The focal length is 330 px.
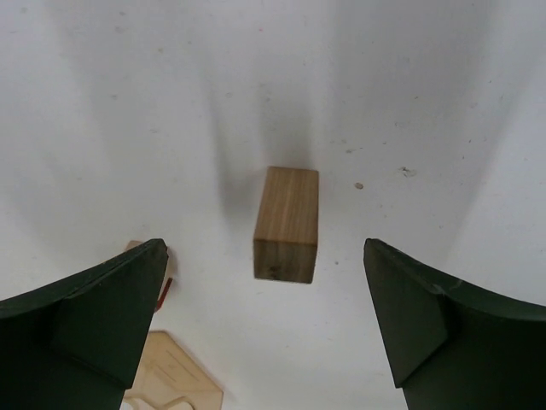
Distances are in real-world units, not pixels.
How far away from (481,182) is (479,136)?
0.030 meters

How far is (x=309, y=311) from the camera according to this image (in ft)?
0.939

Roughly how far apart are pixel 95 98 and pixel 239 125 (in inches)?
3.05

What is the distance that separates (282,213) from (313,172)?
0.126 ft

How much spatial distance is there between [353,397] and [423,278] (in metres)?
0.369

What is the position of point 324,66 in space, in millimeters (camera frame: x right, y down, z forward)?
(23, -66, 154)

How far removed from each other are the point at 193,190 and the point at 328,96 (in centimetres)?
10.1

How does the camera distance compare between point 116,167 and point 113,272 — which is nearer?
point 113,272

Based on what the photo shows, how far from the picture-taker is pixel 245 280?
0.267 m

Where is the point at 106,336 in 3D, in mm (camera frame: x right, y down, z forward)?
(-51, 38, 100)

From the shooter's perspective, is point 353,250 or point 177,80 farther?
point 353,250

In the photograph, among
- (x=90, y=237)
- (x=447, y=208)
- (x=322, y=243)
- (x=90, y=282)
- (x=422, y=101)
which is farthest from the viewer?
(x=90, y=237)

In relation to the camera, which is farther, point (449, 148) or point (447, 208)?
point (447, 208)

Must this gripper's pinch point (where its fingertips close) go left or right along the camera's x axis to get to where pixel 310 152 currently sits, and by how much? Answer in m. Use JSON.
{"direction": "right", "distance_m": 0.025}

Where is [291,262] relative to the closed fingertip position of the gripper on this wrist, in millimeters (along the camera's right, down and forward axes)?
(13, 8, 6)

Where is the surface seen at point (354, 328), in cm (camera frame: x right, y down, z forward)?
(7.0, 10.6, 29.7)

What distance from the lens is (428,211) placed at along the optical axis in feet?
0.664

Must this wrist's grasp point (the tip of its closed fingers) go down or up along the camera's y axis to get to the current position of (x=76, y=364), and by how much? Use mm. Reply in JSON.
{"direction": "down", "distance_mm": 24}

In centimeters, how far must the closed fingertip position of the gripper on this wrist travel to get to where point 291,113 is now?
7.0

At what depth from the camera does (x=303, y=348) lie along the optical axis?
331mm

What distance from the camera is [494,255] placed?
221 mm

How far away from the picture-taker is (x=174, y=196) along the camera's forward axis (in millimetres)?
216

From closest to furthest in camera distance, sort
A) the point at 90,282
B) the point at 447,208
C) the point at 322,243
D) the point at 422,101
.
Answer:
1. the point at 90,282
2. the point at 422,101
3. the point at 447,208
4. the point at 322,243

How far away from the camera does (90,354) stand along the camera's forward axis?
3.61 inches

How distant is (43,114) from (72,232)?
9.9 cm

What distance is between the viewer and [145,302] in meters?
0.129

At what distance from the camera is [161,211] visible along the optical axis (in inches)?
8.88
